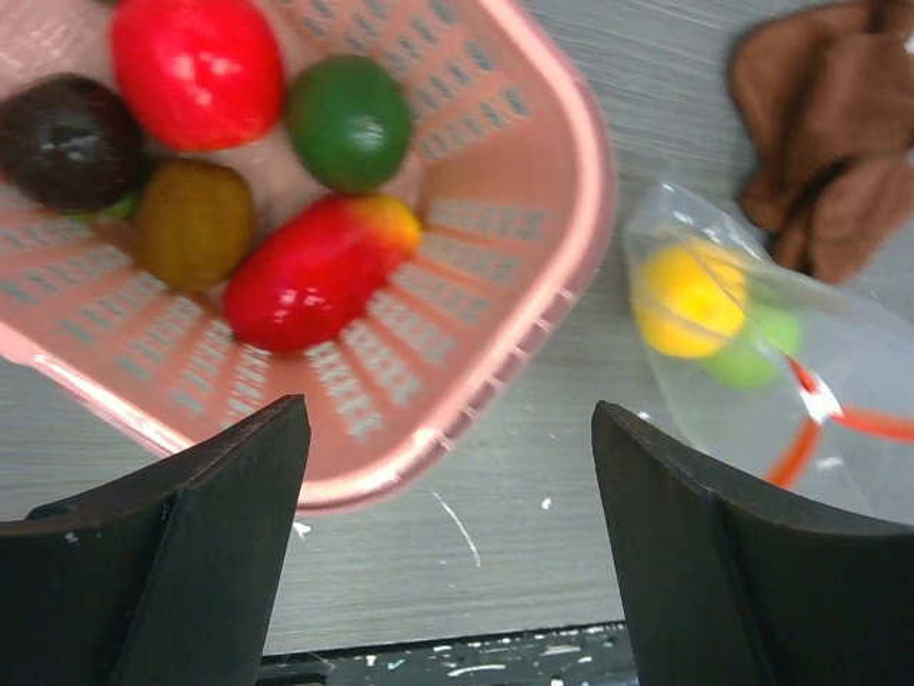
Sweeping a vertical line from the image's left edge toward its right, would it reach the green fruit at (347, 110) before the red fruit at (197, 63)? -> No
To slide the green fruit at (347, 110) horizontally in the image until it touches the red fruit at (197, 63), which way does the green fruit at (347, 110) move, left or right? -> Left
